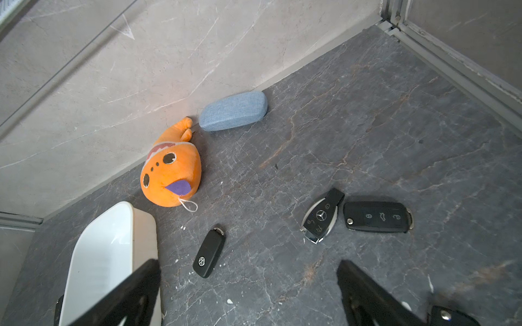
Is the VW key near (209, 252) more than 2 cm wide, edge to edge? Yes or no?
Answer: Yes.
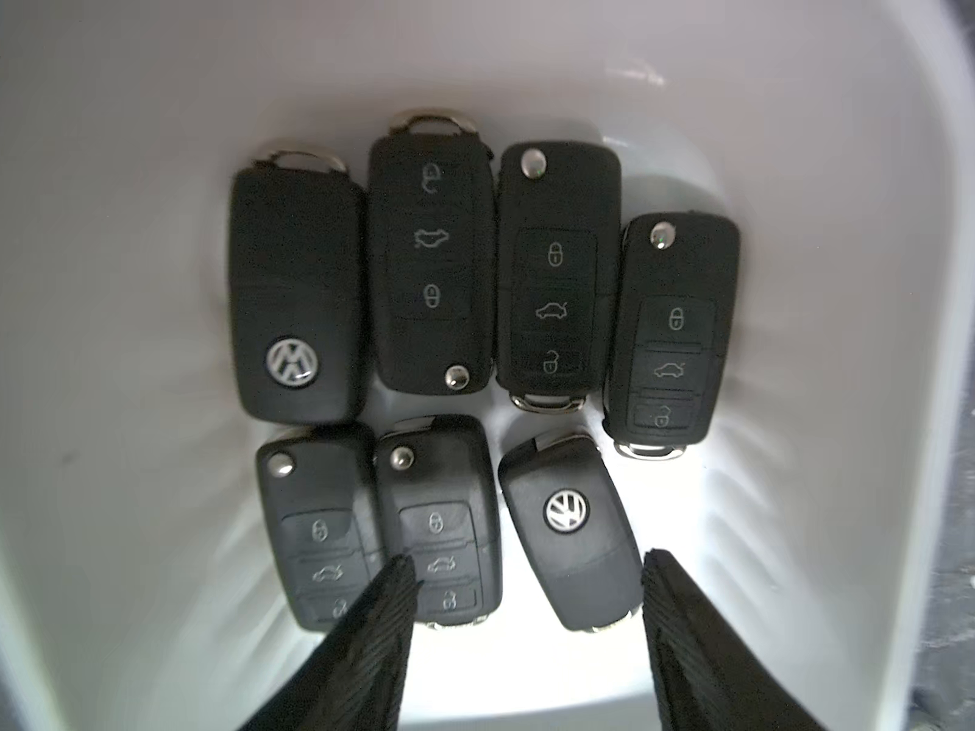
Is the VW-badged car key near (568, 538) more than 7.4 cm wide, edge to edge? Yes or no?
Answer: No.
